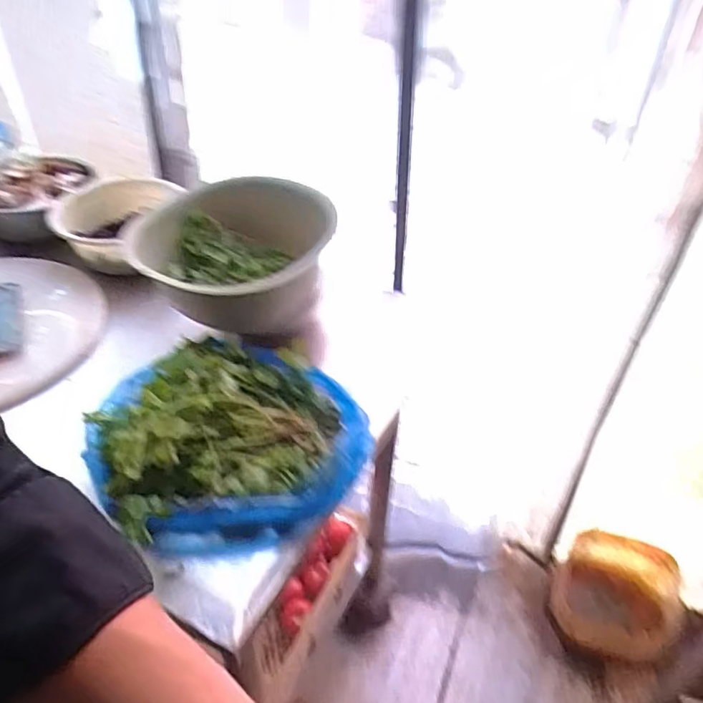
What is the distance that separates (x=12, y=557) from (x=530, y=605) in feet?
4.776

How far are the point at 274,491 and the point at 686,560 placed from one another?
4.053 ft

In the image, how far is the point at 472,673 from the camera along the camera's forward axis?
1.353 metres

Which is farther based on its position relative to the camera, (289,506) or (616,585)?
(616,585)

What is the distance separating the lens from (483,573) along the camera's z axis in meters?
1.525

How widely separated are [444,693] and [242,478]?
3.357 ft

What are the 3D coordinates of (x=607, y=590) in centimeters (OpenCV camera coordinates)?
(66.6, 62.1, 149.2)

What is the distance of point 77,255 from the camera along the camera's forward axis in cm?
92.5

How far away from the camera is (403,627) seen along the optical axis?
139.7 cm

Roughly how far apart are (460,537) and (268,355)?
1.089 metres

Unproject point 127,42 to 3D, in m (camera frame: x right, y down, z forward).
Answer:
(-0.418, -0.577, 1.071)

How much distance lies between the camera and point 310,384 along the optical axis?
27.75 inches

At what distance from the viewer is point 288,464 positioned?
0.618 metres

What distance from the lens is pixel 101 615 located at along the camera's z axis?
28.6 centimetres

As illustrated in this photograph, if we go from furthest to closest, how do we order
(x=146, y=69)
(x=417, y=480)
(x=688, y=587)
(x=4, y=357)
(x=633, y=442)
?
(x=417, y=480)
(x=688, y=587)
(x=633, y=442)
(x=146, y=69)
(x=4, y=357)

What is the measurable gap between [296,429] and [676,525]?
113.5 cm

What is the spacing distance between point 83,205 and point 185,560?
0.729 metres

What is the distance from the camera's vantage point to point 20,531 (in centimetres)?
29.2

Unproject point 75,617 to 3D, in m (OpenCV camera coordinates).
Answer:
(-0.136, 0.131, 0.282)

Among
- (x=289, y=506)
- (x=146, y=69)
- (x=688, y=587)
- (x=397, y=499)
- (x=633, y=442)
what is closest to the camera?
(x=289, y=506)

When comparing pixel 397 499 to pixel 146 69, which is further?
pixel 397 499

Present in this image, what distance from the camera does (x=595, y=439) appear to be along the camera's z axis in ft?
4.268

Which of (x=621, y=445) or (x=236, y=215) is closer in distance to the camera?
(x=236, y=215)
